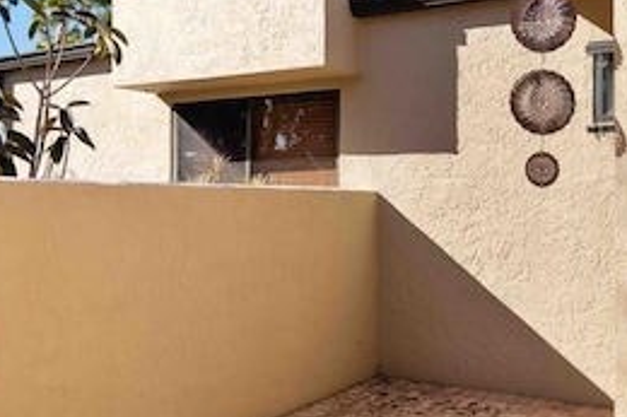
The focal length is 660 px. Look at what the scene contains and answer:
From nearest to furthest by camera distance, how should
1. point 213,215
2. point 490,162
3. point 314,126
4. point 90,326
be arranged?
point 90,326 → point 213,215 → point 490,162 → point 314,126

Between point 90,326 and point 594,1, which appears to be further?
point 594,1

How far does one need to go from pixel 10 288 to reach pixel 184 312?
59.0 inches

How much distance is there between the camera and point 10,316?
4.15m

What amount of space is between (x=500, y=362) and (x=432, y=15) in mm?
3875

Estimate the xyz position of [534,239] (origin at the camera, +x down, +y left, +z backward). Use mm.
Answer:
(326, -2315, -6611)

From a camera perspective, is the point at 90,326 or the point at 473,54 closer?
the point at 90,326

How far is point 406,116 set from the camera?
7.48m

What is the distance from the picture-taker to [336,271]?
715 cm

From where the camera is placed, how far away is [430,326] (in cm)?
736

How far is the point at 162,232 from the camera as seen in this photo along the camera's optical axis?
17.0 ft

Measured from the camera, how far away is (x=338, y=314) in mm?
7185

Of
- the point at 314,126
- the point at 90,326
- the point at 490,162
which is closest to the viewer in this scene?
the point at 90,326

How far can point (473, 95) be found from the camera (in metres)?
7.00

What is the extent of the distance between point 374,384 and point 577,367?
2.27m

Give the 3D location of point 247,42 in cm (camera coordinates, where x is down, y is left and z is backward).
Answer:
(-198, 74, -801)

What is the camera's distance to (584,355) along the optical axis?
6.29m

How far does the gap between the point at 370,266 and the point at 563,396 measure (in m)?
2.56

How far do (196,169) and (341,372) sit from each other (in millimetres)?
3690

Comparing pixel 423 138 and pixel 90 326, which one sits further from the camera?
pixel 423 138

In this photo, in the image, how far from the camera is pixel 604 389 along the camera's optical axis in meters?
6.21

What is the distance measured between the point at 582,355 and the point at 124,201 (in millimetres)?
4528

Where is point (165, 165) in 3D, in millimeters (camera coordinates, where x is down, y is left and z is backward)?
(-612, 2037, -9681)
